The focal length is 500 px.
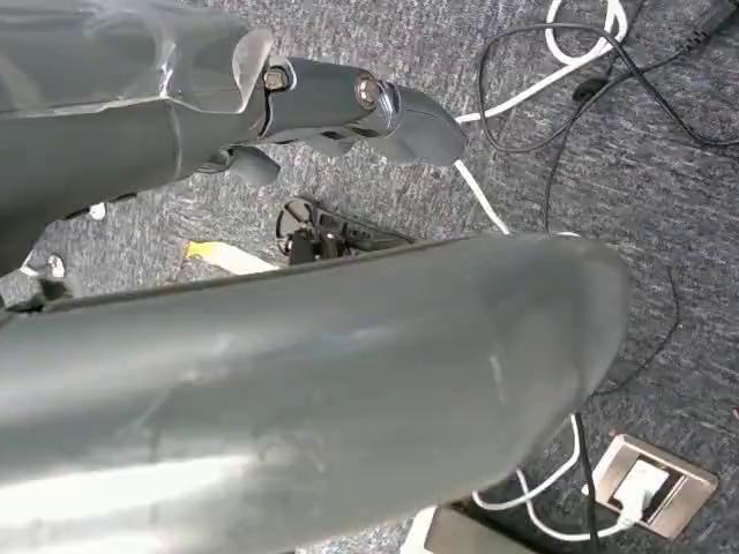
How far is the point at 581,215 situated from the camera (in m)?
0.62

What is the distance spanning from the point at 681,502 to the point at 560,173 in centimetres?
45.3

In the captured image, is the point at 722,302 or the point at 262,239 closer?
the point at 722,302

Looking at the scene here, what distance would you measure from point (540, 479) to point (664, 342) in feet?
0.88

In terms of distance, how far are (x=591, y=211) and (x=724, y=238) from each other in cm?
13.4

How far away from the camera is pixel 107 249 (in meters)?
0.99

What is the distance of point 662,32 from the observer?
0.54m

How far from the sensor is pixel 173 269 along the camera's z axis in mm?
927

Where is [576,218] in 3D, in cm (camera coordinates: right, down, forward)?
(24.8, -7.0, 62.3)

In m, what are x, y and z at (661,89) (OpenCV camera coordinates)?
(0.306, -0.198, 0.552)

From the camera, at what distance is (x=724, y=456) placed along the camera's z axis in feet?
2.10

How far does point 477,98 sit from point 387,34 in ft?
0.48

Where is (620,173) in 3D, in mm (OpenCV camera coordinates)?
(284, -117, 591)

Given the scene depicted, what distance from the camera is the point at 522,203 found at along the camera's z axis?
2.104ft

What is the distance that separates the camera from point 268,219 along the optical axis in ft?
2.65

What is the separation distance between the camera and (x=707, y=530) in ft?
2.22

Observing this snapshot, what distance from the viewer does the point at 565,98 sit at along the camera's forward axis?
1.932ft

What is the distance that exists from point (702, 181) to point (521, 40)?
25.0 centimetres

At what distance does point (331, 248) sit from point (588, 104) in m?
0.36
